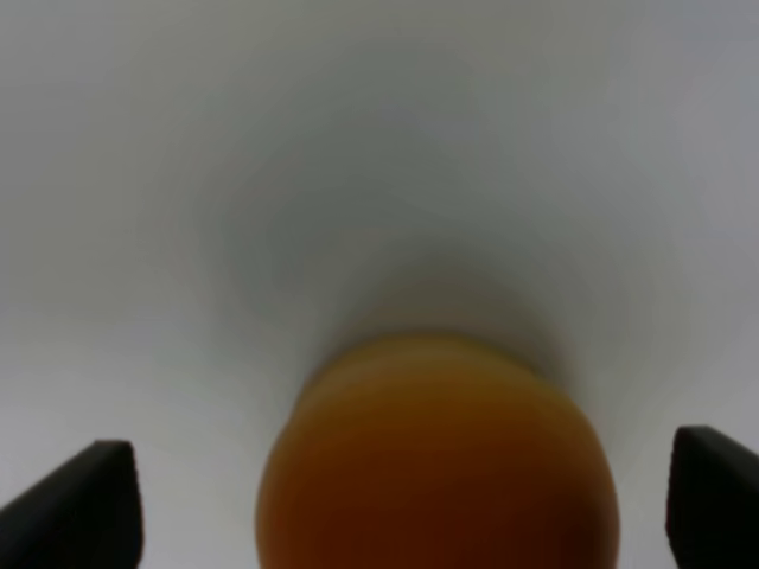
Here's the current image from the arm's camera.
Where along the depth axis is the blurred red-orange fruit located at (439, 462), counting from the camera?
5 inches
